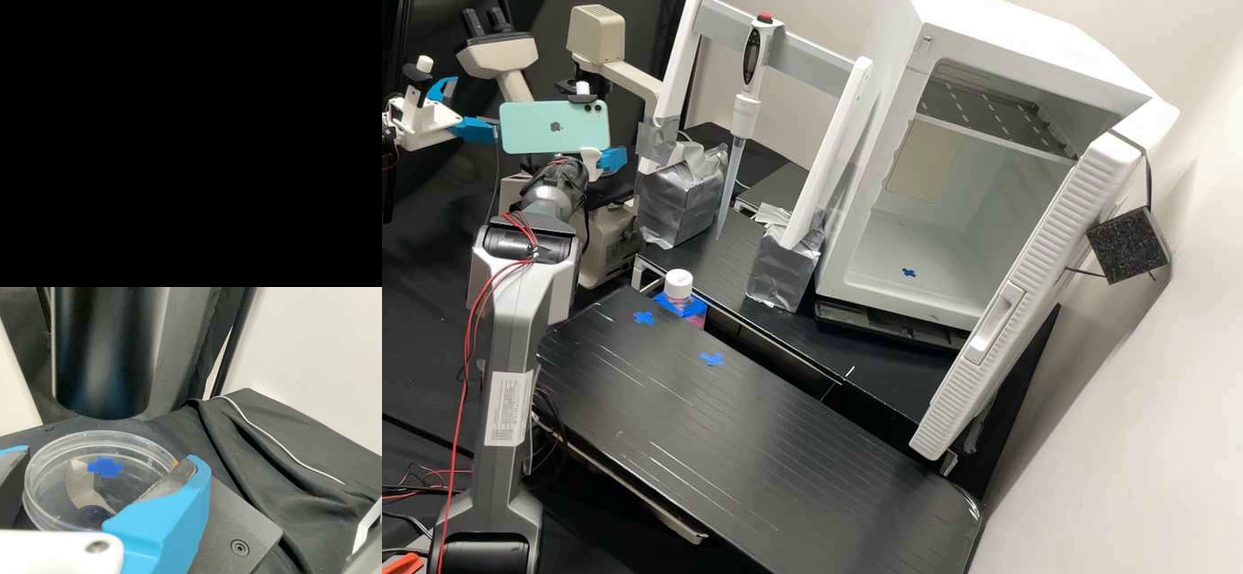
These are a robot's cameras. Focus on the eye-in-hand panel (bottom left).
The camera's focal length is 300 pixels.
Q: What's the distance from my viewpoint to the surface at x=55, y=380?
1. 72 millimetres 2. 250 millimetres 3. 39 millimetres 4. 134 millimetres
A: 4
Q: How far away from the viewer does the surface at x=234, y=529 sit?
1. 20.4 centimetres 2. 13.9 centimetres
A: 1
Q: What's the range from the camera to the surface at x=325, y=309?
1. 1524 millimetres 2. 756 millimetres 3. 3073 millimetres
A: 2
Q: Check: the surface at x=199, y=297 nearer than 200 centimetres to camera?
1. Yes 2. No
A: 1
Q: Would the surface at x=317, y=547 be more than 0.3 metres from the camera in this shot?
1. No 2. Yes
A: 2
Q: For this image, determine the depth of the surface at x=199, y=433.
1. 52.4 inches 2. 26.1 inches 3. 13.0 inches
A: 2
